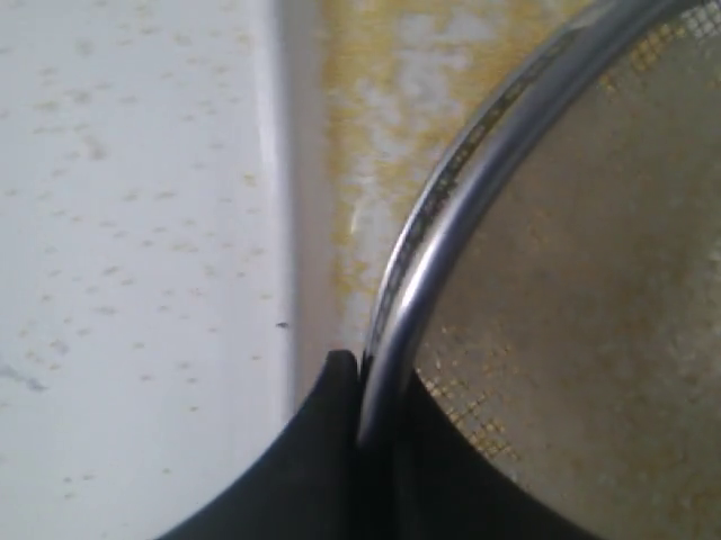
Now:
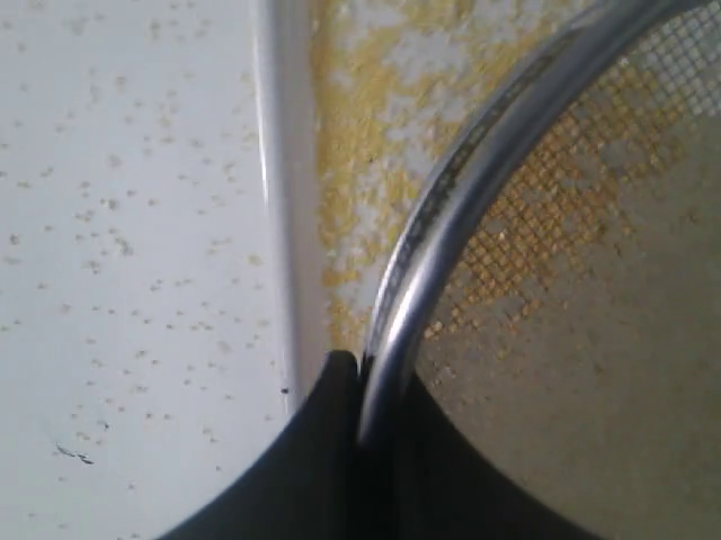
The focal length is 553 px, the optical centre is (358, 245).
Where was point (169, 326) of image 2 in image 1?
[149, 241]
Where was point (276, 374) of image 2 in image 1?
[270, 308]
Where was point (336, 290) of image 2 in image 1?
[347, 218]
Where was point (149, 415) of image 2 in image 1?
[114, 342]
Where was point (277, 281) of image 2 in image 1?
[280, 203]
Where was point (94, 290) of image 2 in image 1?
[63, 189]
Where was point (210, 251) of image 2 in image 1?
[206, 158]
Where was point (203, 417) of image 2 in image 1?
[177, 351]
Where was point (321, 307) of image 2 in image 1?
[328, 236]
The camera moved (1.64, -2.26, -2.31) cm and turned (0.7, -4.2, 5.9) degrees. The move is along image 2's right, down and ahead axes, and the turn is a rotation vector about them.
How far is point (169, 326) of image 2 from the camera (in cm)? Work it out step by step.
In image 1: (149, 241)
Lens distortion: small
Without the rotation = (149, 241) rotated by (-0.7, 4.2, -5.9) degrees = (195, 267)
Disparity in y = 267 - 326 = -59 px
Pixels from centre = 267 - 245 = 22 px
Depth = (focal length × move down - pixels from centre × move ahead) / disparity = (553 × (-2.26) - 22 × (-2.31)) / (-59) = (-1249.78 - (-50.82)) / (-59) = -1198.96 / (-59) = 20.3 cm
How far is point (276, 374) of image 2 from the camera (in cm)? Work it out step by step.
In image 1: (270, 308)
Lens distortion: small
Without the rotation = (270, 308) rotated by (-0.7, 4.2, -5.9) degrees = (318, 321)
Disparity in y = 321 - 374 = -53 px
Pixels from centre = 321 - 245 = 76 px
Depth = (focal length × move down - pixels from centre × move ahead) / disparity = (553 × (-2.26) - 76 × (-2.31)) / (-53) = (-1249.78 - (-175.56)) / (-53) = -1074.22 / (-53) = 20.3 cm
